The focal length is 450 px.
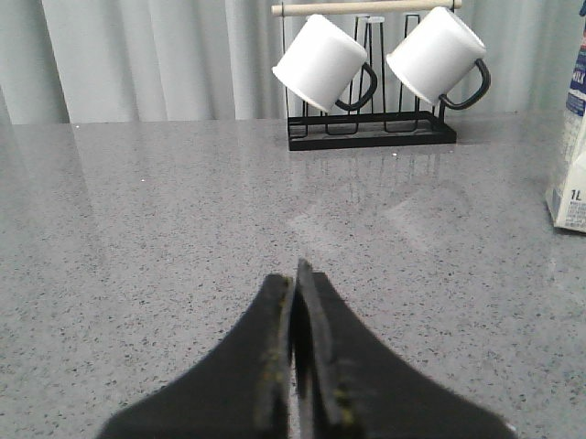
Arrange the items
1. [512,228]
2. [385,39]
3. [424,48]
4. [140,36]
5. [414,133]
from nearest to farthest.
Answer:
[512,228] < [424,48] < [414,133] < [385,39] < [140,36]

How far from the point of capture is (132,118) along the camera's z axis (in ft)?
2.595

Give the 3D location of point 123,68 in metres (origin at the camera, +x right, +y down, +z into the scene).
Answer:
(-0.285, -0.219, 0.755)

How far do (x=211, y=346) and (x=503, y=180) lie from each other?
0.359 m

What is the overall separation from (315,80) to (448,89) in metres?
0.170

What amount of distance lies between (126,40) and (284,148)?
0.350 metres

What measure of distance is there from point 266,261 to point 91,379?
0.480ft

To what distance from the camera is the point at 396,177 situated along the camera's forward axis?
500mm

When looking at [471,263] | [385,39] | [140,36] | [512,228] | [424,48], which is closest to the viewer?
[471,263]

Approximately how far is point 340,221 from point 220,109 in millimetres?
445

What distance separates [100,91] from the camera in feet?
2.516

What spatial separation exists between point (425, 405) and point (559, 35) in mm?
843

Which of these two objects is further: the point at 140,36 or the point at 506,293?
the point at 140,36

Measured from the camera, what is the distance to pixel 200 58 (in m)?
0.743

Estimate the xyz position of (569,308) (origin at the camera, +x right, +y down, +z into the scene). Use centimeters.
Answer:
(17.4, 6.9, 28.6)

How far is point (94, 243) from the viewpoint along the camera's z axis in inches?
15.44

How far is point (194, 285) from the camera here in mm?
327

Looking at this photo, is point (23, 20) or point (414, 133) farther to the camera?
point (23, 20)

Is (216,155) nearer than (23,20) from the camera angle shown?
Yes

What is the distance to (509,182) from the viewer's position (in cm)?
47.5

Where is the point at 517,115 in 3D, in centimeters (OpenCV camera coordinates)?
(35.5, -13.3, 71.7)

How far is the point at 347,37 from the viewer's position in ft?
1.700

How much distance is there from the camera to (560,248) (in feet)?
1.154
